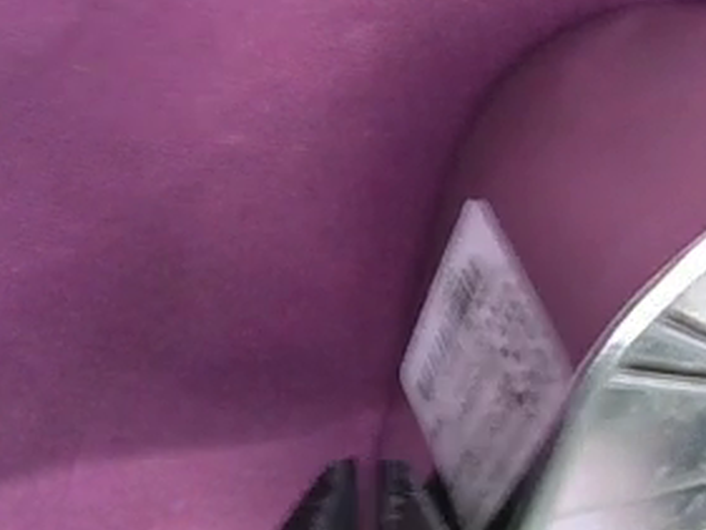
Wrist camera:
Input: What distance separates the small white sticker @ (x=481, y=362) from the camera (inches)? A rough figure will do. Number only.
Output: 5
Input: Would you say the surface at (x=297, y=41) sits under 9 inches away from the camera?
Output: Yes.
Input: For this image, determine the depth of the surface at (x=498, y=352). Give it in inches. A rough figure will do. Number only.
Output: 4
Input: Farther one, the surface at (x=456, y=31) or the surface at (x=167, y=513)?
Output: surface at (x=167, y=513)
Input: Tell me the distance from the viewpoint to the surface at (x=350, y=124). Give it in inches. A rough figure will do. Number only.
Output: 5
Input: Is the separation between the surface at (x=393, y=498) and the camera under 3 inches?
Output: No.
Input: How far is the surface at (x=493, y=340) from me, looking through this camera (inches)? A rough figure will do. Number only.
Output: 4
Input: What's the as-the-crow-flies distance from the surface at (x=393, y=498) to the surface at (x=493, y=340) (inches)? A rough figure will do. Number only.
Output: 1
